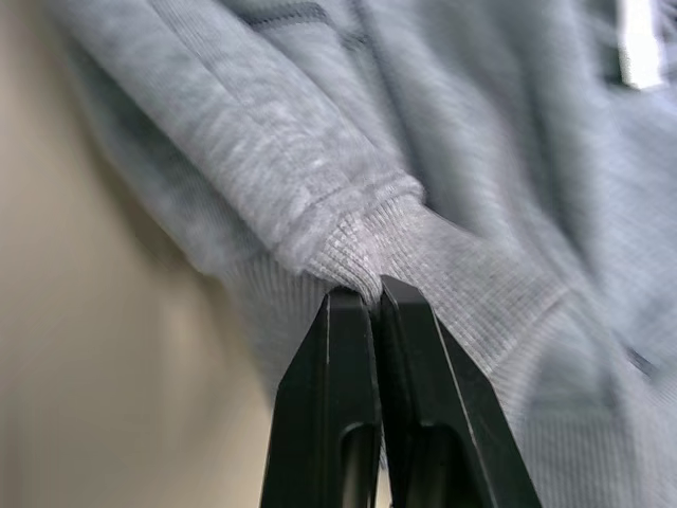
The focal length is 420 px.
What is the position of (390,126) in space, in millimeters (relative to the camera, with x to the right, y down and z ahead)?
(16, -37, 123)

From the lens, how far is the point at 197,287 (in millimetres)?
138

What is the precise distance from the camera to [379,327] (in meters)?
0.080

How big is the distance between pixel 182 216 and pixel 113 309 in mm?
47

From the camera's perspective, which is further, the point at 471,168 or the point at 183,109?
the point at 471,168

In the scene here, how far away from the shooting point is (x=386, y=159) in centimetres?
11.6

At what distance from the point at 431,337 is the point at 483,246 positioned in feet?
0.159

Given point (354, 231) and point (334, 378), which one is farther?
point (354, 231)

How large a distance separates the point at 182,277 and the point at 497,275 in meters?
0.096

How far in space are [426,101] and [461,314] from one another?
2.60 inches

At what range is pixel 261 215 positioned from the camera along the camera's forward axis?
8.3cm

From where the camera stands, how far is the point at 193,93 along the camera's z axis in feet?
0.281

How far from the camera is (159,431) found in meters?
0.123

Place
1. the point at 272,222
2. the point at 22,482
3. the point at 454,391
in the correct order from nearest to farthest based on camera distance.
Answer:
the point at 454,391, the point at 272,222, the point at 22,482

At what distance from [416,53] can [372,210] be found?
2.40 inches

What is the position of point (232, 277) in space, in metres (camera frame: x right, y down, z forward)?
(-0.026, 0.006, 0.104)

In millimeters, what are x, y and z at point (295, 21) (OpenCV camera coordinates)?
(-11, -65, 117)

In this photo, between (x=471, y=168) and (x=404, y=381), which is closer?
(x=404, y=381)

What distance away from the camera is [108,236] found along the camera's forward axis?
0.132 meters

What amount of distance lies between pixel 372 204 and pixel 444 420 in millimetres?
56

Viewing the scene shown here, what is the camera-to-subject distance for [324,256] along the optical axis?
82mm

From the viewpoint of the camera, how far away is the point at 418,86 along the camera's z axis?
0.127 m

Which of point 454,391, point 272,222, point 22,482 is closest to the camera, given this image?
point 454,391
